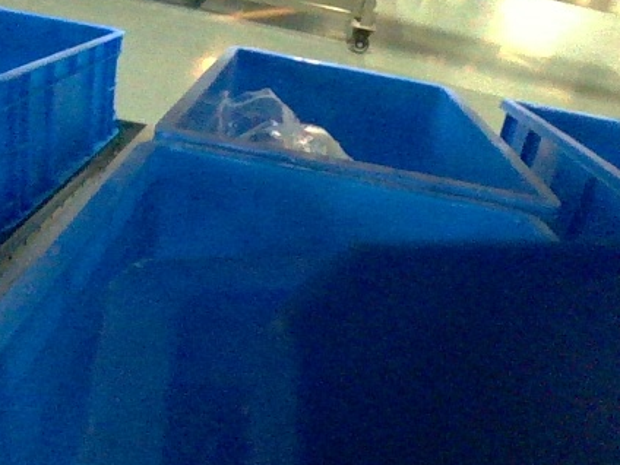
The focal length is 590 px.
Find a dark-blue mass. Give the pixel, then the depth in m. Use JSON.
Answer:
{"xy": [505, 426], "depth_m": 0.092}

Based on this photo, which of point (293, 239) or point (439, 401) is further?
point (293, 239)

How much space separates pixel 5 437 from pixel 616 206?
1.840 ft

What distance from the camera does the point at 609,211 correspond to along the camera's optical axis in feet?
1.98

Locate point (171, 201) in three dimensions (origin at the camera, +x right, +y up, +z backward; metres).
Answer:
(-0.112, 0.025, -0.476)

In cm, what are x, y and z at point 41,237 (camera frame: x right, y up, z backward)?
(-29.4, -0.6, -63.5)

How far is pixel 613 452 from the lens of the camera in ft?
0.30

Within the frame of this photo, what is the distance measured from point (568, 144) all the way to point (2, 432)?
65.6 centimetres

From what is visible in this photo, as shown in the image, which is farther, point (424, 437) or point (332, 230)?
point (332, 230)

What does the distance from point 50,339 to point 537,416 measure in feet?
0.79

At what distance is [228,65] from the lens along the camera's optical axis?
80.4cm

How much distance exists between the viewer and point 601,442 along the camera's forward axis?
0.09m

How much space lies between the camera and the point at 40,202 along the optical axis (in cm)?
66.5

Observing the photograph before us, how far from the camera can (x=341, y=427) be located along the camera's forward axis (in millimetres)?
93

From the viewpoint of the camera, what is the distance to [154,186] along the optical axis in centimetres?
46.1

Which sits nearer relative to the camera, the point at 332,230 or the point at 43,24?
the point at 332,230

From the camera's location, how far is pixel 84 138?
2.589ft

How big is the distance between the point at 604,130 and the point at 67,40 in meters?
0.83
